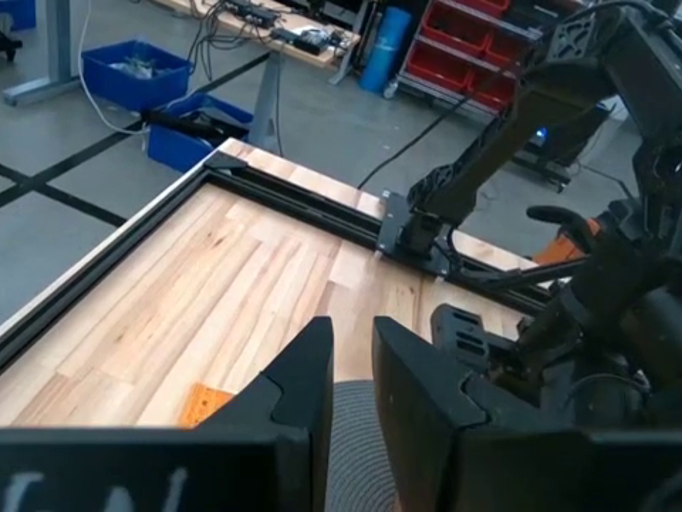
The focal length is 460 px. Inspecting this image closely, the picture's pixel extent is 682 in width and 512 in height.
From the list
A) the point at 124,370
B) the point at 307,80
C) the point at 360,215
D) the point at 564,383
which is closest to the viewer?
the point at 564,383

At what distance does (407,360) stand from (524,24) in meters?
4.762

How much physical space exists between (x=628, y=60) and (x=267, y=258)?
0.469 m

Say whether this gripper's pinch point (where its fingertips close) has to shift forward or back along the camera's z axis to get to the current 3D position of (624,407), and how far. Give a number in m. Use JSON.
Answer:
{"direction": "forward", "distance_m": 0.168}

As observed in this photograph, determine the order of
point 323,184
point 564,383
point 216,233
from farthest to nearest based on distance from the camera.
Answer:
point 323,184
point 216,233
point 564,383

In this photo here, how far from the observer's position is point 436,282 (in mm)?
761

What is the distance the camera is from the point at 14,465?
33mm

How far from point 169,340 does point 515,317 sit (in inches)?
21.27

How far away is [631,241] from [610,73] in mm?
169

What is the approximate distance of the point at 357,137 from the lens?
136.02 inches

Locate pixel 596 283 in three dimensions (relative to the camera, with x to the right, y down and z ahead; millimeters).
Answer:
(161, 18, 299)

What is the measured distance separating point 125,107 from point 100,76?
0.214 metres

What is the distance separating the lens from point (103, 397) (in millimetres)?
418

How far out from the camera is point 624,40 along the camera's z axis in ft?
1.198

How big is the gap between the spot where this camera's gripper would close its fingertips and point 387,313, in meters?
0.555

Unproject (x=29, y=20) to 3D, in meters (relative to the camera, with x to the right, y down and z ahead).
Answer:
(-2.018, -1.523, 2.837)

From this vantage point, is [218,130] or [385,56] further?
[385,56]

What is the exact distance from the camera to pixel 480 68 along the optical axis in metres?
4.308

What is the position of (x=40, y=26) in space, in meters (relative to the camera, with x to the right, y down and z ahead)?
(-2.022, -1.545, 2.954)

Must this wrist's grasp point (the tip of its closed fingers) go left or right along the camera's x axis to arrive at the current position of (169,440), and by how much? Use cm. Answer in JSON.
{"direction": "left", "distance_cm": 1.6}

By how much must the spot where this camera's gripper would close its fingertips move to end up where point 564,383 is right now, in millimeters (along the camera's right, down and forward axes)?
(144, 64, 202)

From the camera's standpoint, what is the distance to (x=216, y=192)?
74.5 centimetres

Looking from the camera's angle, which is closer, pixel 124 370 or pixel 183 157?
pixel 124 370

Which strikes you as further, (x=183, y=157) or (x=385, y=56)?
(x=385, y=56)

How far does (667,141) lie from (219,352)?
0.433 meters

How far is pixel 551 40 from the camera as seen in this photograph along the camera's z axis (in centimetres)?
44.1

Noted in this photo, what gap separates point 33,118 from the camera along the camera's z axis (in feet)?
7.301
